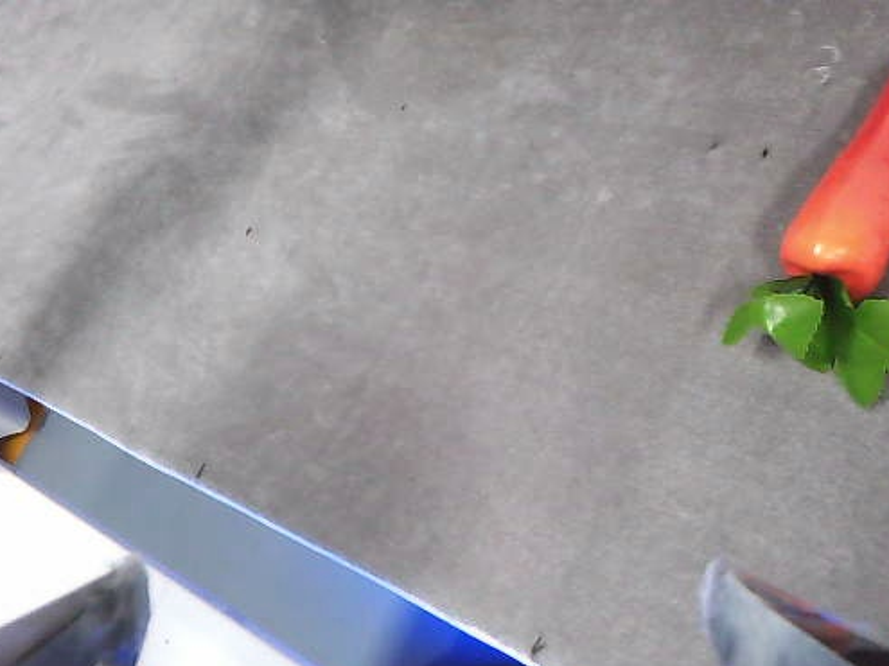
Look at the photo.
The move that takes the tool tip to the carrot at <843, 234>, in its own frame, is 16 centimeters right, 3 centimeters up and 20 centimeters forward.
